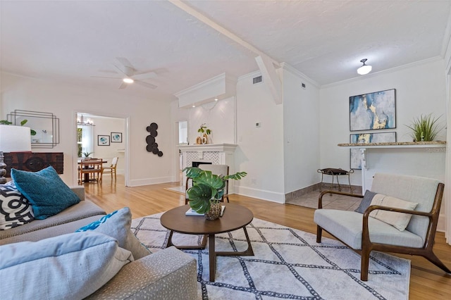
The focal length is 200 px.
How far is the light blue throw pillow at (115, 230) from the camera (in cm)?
93.2
